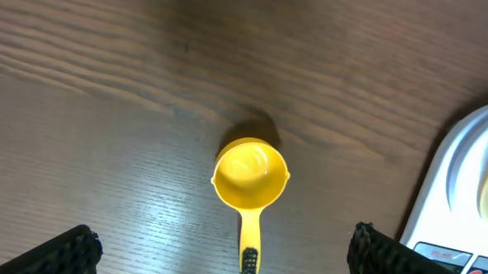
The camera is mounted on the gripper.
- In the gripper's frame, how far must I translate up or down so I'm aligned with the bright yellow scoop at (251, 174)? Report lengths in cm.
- Down 6.4 cm
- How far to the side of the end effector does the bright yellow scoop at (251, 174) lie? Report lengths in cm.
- Right 2.4 cm
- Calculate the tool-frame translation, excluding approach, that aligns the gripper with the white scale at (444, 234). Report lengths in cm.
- Right 22.3 cm and down 12.6 cm
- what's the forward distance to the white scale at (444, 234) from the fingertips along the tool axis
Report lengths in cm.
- 13.4 cm
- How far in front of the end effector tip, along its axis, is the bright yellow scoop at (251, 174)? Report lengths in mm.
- 151 mm
